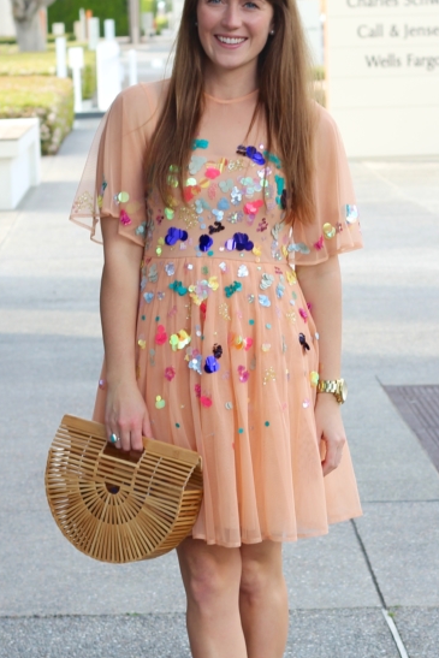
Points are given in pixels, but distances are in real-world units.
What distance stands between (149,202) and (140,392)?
1.30 ft

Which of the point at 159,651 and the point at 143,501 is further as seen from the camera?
the point at 159,651

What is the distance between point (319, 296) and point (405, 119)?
15.9m

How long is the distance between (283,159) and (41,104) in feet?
54.6

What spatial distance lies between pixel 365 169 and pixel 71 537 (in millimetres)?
14988

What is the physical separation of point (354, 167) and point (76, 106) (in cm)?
1152

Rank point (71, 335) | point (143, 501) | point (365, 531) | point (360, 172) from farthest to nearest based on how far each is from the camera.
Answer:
point (360, 172), point (71, 335), point (365, 531), point (143, 501)

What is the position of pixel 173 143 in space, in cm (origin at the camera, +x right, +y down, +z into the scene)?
(-9, -37, 313)

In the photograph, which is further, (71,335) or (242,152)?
(71,335)

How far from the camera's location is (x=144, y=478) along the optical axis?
308cm

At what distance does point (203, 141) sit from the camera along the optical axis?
10.3ft

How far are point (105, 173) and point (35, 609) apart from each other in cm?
190

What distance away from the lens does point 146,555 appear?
9.96 ft

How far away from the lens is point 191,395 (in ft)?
10.3

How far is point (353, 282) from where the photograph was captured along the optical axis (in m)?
10.4

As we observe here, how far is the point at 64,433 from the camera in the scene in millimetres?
3240

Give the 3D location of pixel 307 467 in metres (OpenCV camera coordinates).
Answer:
(0.19, 0.29, 3.23)

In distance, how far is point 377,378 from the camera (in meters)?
7.66

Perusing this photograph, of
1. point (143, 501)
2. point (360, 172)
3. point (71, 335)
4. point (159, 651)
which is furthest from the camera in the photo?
point (360, 172)

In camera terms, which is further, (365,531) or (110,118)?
(365,531)

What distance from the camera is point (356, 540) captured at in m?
5.33

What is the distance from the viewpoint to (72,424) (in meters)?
3.25

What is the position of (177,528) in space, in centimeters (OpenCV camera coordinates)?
(-8, 40, 303)
